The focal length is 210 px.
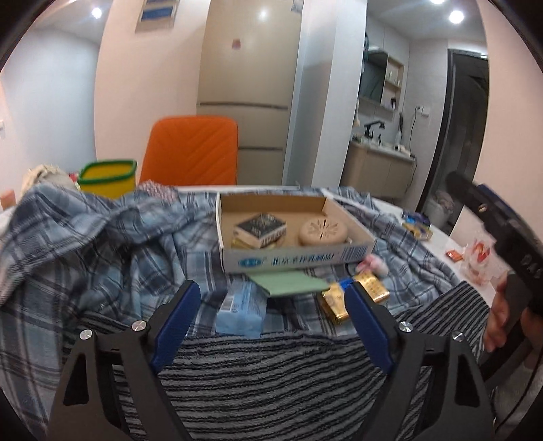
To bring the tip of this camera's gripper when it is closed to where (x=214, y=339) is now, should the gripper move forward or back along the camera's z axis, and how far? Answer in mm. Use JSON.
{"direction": "forward", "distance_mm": 28}

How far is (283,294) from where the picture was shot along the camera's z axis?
0.187 meters

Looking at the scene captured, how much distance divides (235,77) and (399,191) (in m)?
1.682

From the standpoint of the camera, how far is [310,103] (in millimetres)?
1303

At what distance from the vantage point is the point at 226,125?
0.623m

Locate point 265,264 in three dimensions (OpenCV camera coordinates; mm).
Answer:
(-6, 49, 267)

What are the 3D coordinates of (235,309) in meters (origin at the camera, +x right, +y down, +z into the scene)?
(-0.032, 0.075, 0.177)

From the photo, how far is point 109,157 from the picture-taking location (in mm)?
1260

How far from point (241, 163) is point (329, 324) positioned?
1.053 m

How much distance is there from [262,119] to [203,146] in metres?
0.527

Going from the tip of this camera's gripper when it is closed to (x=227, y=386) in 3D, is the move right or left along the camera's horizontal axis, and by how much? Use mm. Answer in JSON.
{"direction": "left", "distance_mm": 31}

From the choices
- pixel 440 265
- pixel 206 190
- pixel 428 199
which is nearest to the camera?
pixel 440 265

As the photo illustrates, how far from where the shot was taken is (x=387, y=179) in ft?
5.121

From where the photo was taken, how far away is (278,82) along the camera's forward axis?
3.056ft

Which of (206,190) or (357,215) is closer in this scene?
(357,215)

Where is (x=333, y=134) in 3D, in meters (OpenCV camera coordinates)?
(0.419, -0.611, 1.252)

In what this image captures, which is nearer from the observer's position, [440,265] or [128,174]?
[440,265]

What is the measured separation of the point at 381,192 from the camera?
1630 mm

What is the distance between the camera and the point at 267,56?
2.726 feet

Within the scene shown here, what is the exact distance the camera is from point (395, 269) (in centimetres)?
31.1

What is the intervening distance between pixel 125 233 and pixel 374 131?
214.7 cm

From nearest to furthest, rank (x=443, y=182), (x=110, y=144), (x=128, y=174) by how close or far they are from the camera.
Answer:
(x=128, y=174), (x=110, y=144), (x=443, y=182)

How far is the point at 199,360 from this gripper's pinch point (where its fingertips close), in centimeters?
8.8

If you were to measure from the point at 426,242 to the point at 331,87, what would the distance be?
1130 mm

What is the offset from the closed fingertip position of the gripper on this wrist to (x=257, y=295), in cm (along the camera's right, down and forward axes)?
(-1.4, 3.7, 7.8)

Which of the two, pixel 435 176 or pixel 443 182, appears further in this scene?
pixel 443 182

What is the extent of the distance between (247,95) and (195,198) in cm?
79.9
